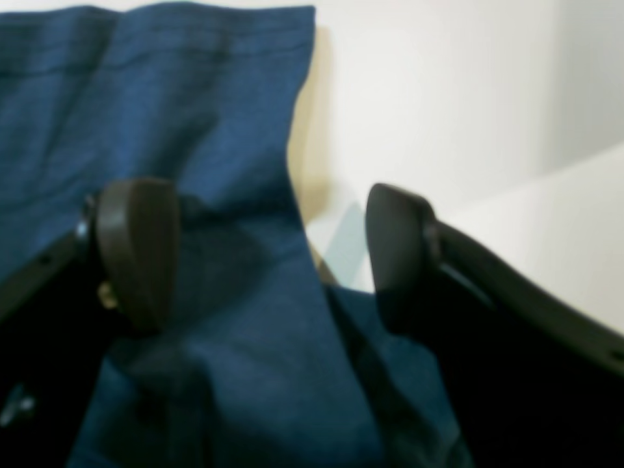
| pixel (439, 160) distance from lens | 12.2 cm |
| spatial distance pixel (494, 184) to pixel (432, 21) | 5.7 cm |
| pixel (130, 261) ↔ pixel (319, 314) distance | 4.7 cm |
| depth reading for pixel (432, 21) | 12.0 cm |
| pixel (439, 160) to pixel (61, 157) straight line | 11.4 cm |
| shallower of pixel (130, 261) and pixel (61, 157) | pixel (130, 261) |
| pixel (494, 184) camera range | 12.6 cm |
